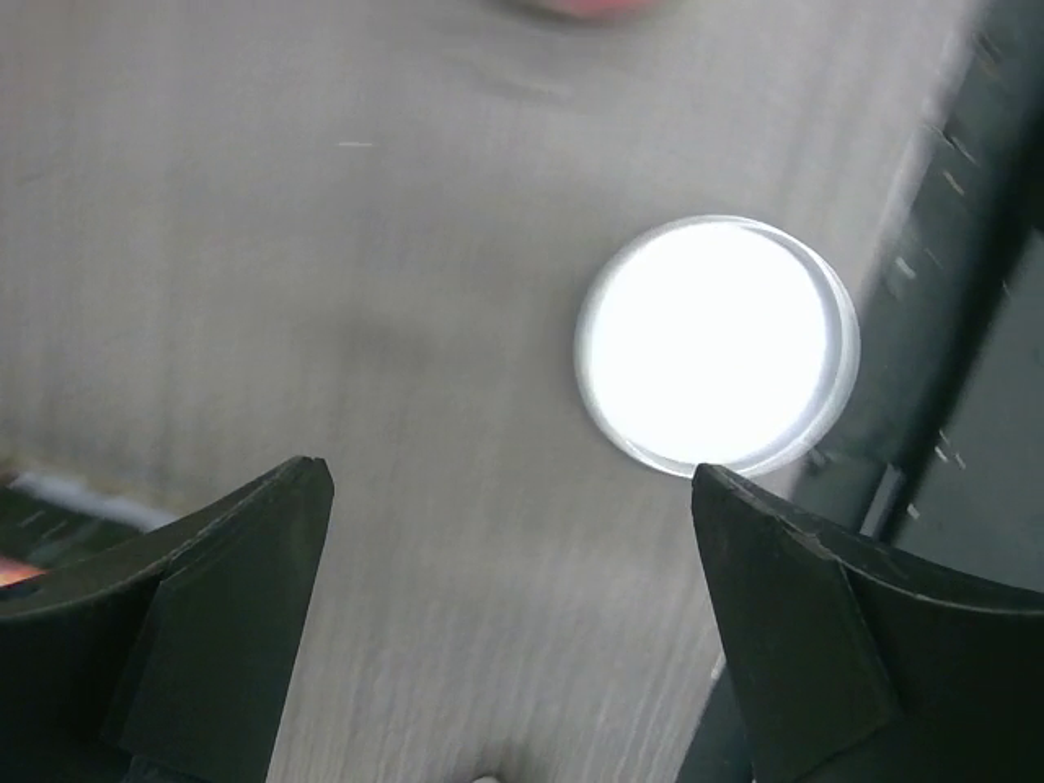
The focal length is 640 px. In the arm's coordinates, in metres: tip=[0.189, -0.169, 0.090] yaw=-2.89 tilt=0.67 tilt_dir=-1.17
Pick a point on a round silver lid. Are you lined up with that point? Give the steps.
Round silver lid: at (720, 330)
Spot straight below the gripper: (536, 399)
Offset right in the picture ≈ 0.061 m
Offset up in the picture ≈ 0.026 m
Picture right, in the arm's axes = (cos(yaw), sin(yaw)) = (cos(-2.89), sin(-2.89)) = (-0.969, -0.249)
Picture up, in the arm's axes = (-sin(yaw), cos(yaw)) = (0.249, -0.969)
Move = offset right × picture right + offset up × picture up = 0.061 × (-0.969, -0.249) + 0.026 × (0.249, -0.969) = (-0.053, -0.040) m
Goal = tip + move = (0.189, -0.169) + (-0.053, -0.040) = (0.136, -0.209) m
Distance to move = √((-0.053)² + (-0.040)²) = 0.066 m
Lined up (within 0.02 m)? 0.066 ≥ 0.02, so no
